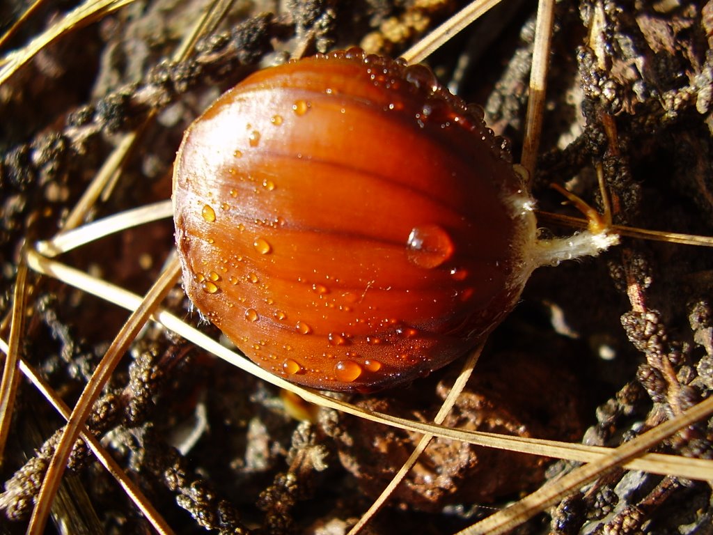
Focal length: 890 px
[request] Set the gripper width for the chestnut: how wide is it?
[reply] 0.026 metres
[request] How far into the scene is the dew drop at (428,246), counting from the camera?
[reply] 0.065 metres
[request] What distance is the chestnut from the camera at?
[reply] 0.065 metres
